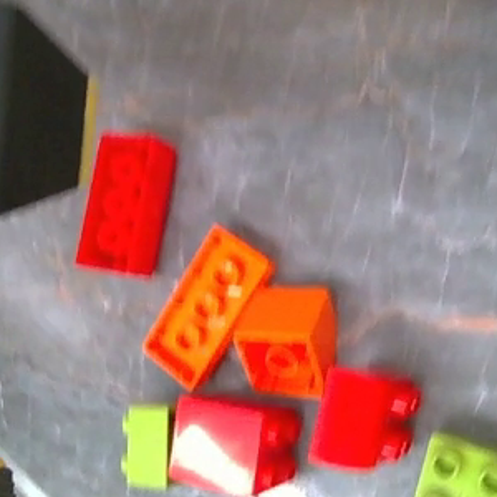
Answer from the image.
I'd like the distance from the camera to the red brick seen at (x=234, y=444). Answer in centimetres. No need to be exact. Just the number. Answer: 24
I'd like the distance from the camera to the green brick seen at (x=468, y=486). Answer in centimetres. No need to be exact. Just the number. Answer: 22
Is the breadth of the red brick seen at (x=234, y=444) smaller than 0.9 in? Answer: no
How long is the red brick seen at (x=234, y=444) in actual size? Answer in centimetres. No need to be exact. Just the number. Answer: 5
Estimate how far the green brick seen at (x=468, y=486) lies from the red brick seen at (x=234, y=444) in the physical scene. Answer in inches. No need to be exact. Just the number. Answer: 3
